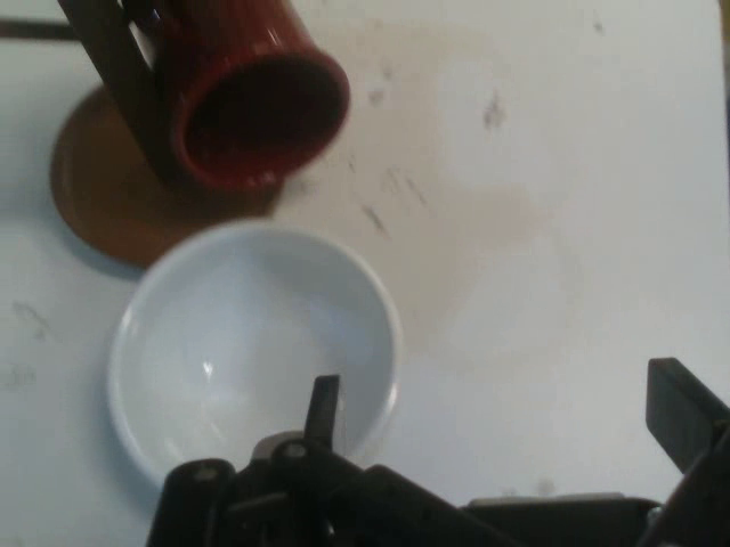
**Question:** Give me the range from the camera to the bowl seen at (241,343). Reply in plain English.
**Answer:** The bowl seen at (241,343) has a depth from the camera of 15.6in.

**Question:** From where this photo was taken, how far away is the red mug seen at (257,96)? Reply in plain English.
**Answer:** In camera coordinates, the red mug seen at (257,96) has a depth of 16.6in.

**Question:** Is the spot at (617,409) more remote from the camera than the spot at (403,107)?
**Answer:** No.

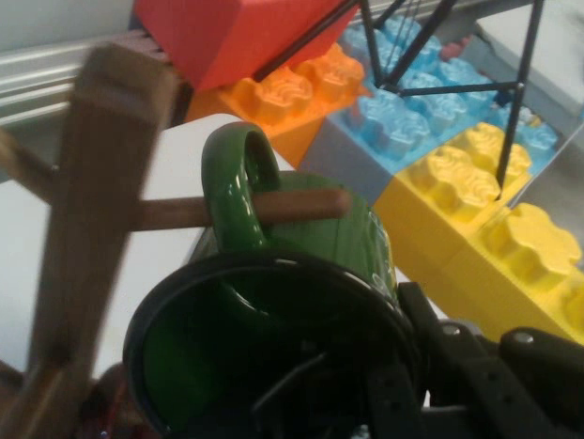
**Question:** Give me the range from the camera to the spot at (459,114). Reply in plain English.
**Answer:** The spot at (459,114) has a depth from the camera of 45.8in.

**Question:** From where this photo was taken, how far away is the spot at (477,314)? Reply in plain English.
**Answer:** In camera coordinates, the spot at (477,314) has a depth of 37.9in.

**Question:** Is the spot at (291,110) more remote from the camera than the spot at (561,61)?
**Answer:** No.

